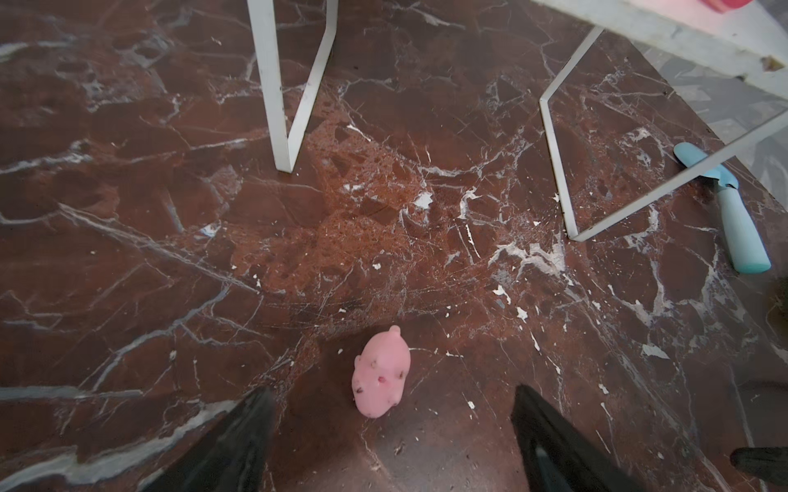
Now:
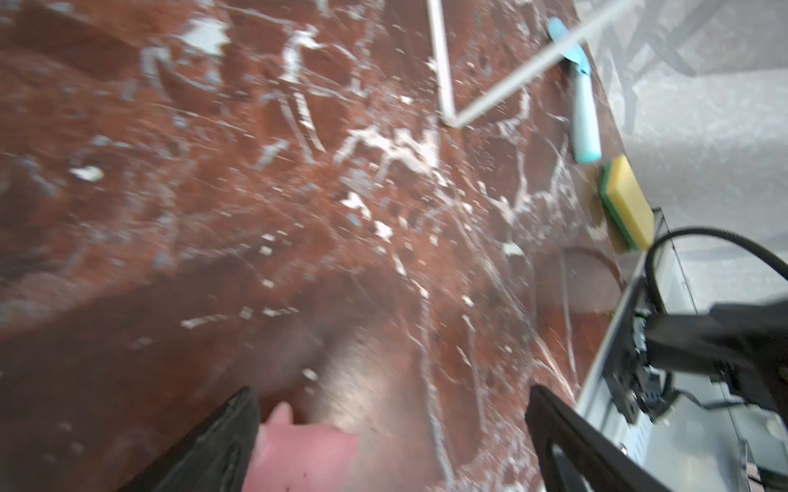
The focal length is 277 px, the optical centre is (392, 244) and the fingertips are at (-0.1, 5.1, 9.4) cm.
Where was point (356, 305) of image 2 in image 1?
[502, 364]
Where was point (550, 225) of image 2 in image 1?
[705, 335]
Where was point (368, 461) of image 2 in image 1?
out of view
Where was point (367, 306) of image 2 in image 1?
[510, 368]
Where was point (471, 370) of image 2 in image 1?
[612, 458]
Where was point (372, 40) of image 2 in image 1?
[510, 189]
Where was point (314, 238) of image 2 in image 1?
[474, 312]
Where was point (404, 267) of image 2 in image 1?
[539, 345]
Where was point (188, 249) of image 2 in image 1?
[411, 308]
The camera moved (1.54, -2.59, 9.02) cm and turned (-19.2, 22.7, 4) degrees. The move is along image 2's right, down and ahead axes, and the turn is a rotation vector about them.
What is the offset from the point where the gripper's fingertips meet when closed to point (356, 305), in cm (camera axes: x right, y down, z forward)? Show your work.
Match in image 1: (502, 364)
Lens distortion: small, but non-square pixels can throw off triangulation
Depth ≈ 15.2 cm
Right of the camera ≈ -2.0 cm
Down from the camera ≈ 3.1 cm
From the fingertips = (right, down, depth) - fingertips = (-2.0, 3.1, 15.2) - (-0.1, 5.1, 9.4) = (-1.9, -2.0, 5.8) cm
Is that point where the fingertips would close? no
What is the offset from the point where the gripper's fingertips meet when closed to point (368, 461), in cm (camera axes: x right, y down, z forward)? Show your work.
Match in image 1: out of view, so can't triangulate
Depth ≈ 14.2 cm
Right of the camera ≈ -1.3 cm
Down from the camera ≈ 10.4 cm
From the fingertips = (right, down, depth) - fingertips = (-1.3, 10.4, 14.2) - (-0.1, 5.1, 9.4) = (-1.2, 5.3, 4.8) cm
Is that point where the fingertips would close? no
